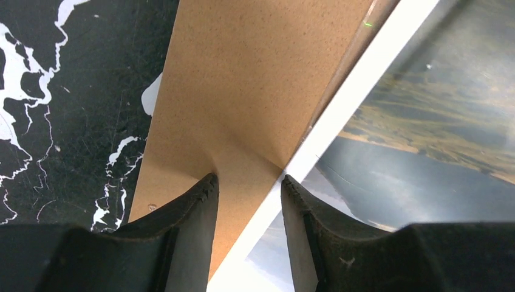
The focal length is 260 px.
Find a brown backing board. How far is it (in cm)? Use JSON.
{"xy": [256, 51], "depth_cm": 10.9}
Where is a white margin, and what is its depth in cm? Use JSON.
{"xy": [410, 13], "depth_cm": 10.2}
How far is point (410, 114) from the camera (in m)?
0.13
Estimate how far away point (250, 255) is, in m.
0.19
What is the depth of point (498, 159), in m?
0.14
